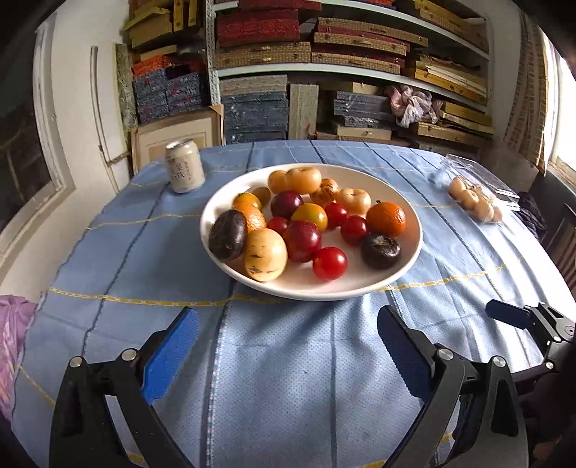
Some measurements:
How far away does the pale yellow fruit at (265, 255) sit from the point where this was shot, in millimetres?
approximately 175 millimetres
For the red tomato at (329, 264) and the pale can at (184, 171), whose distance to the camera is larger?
the pale can
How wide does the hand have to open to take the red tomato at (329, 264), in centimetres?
approximately 3.2 centimetres
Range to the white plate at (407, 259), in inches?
approximately 7.4 inches
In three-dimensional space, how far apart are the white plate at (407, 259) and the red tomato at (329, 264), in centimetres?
approximately 7.7 centimetres
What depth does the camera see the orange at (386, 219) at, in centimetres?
approximately 21.7 centimetres
